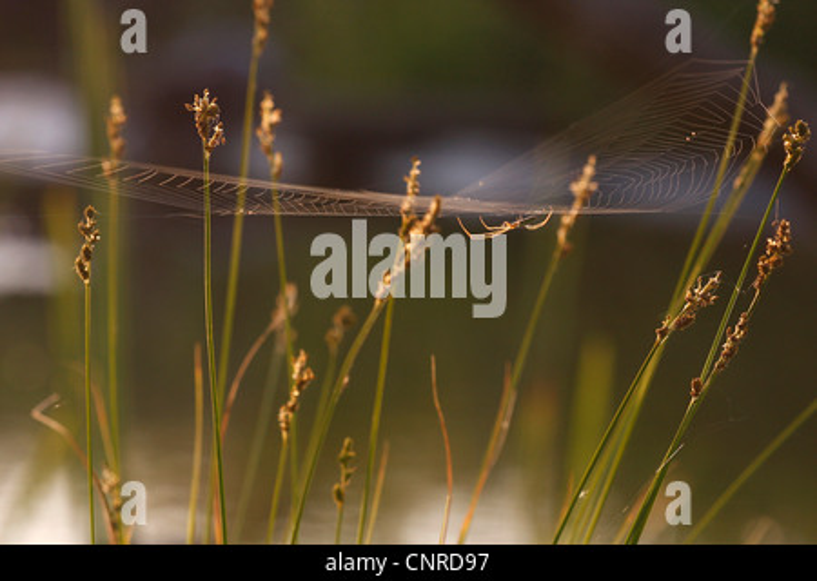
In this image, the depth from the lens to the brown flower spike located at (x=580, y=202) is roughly 512 mm.
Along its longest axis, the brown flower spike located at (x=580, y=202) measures 37 mm.
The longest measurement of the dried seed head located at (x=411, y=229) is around 44 mm.
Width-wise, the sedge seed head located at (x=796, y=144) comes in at 7 mm.
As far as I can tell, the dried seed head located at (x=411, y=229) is 435 mm from the camera.
